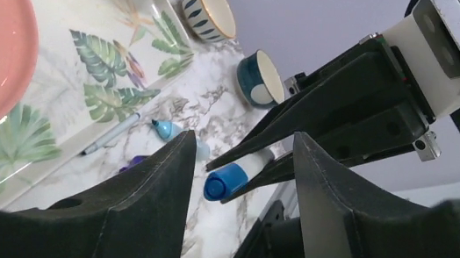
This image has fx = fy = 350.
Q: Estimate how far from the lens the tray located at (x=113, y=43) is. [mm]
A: Maybe 369 mm.
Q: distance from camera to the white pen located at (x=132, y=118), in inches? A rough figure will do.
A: Somewhere near 14 in.
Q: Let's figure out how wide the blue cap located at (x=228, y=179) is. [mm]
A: It measures about 12 mm.
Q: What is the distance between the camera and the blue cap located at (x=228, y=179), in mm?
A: It's about 155 mm away.
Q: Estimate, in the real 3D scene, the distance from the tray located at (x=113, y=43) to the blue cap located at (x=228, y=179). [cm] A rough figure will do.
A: About 27 cm apart.
